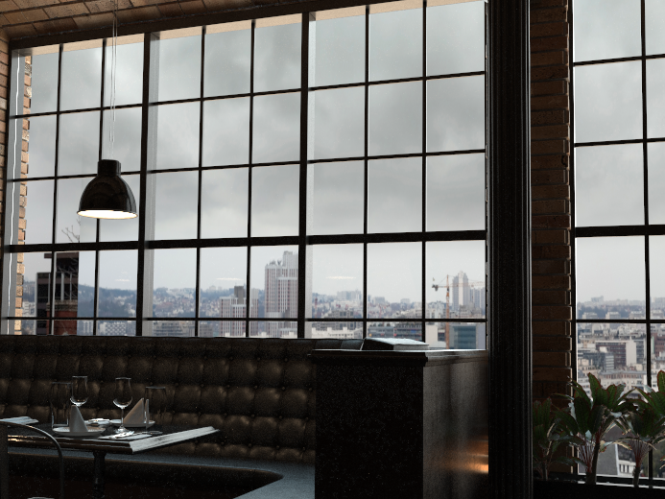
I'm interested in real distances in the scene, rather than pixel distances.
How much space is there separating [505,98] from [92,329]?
3575mm

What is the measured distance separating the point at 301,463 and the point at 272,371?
0.65 m

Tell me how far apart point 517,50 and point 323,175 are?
1.94 meters

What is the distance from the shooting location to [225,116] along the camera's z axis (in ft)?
19.9

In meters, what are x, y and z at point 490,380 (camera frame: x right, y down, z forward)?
(0.75, 0.62, 4.04)

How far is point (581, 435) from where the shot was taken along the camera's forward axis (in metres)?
5.11

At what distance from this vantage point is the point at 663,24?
17.2 ft

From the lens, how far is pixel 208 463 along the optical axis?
4644mm

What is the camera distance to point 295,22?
597 cm

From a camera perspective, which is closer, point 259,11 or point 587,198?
point 587,198

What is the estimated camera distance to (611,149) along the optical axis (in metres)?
5.24

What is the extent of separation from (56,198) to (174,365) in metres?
1.91

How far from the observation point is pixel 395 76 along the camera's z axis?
5.70 meters

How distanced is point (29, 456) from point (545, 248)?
3.29m

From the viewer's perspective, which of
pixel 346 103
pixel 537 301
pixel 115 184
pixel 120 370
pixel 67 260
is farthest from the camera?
pixel 67 260

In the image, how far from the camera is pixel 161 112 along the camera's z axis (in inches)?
245

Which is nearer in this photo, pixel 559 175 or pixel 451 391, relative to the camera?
pixel 451 391

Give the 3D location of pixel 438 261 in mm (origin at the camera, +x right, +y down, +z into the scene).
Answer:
(672, 78, 5481)

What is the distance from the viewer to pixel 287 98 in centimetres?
592

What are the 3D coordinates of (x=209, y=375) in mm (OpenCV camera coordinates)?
(-761, 782, 5219)

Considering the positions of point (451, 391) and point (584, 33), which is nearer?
point (451, 391)

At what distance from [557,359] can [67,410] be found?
2.76 meters

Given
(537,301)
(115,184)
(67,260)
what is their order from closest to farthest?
(115,184)
(537,301)
(67,260)
